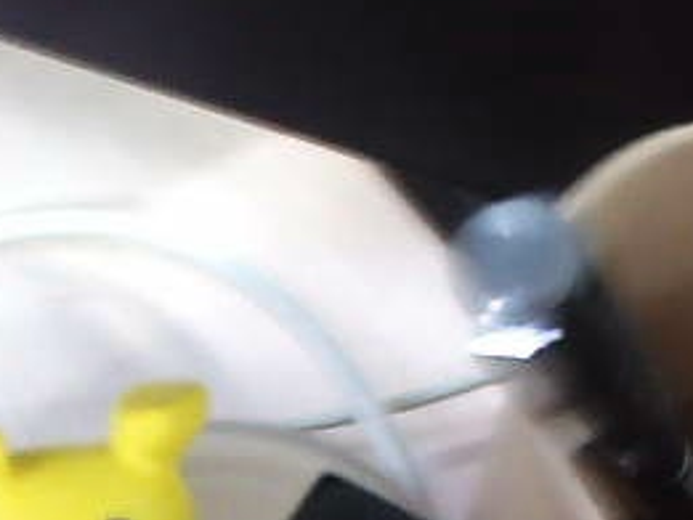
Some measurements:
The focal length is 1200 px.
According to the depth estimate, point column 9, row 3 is 20.0 cm from the camera.
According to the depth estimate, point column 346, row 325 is 24.5 cm from the camera.
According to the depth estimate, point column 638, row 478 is 14.8 cm from the camera.
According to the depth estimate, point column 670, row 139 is 16.1 cm from the camera.
